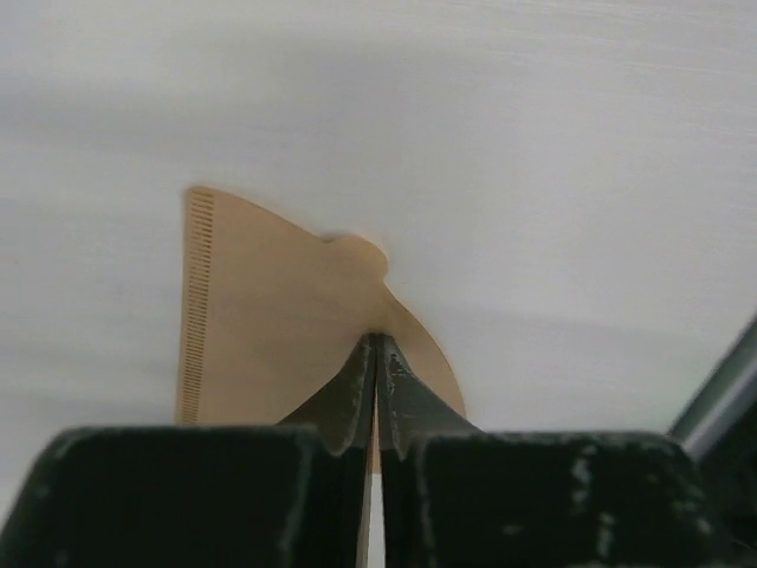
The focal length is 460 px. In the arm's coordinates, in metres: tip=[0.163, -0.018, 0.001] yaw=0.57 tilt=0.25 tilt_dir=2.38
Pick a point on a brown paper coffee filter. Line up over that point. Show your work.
Brown paper coffee filter: pixel (279, 301)
Where the gripper would land: (376, 342)
Error right in the image ≈ -0.028 m
Error up in the image ≈ 0.019 m
Image right, in the arm's axes = (cos(yaw), sin(yaw)) = (cos(0.57), sin(0.57)) = (0.842, 0.540)
Image up, in the arm's axes = (-sin(yaw), cos(yaw)) = (-0.540, 0.842)
Move = error right * image right + error up * image up = -0.028 * (0.842, 0.540) + 0.019 * (-0.540, 0.842) = (-0.034, 0.001) m
New position = tip + move = (0.163, -0.018) + (-0.034, 0.001) = (0.129, -0.017) m
Distance to move = sqrt((-0.034)^2 + 0.001^2) = 0.034 m
Lined up before moving (within 0.02 m)? 0.034 >= 0.02, so no
